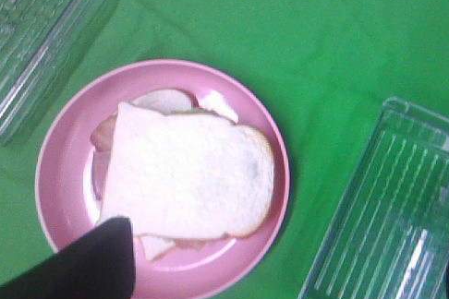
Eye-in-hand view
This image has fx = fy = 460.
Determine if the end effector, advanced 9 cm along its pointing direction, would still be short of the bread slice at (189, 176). Yes.
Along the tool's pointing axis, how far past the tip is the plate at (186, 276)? Close to 22.5 cm.
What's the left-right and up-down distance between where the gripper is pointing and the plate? 8.7 cm to the left and 18.2 cm down in the gripper's own frame.
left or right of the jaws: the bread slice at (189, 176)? The bread slice at (189, 176)? left.
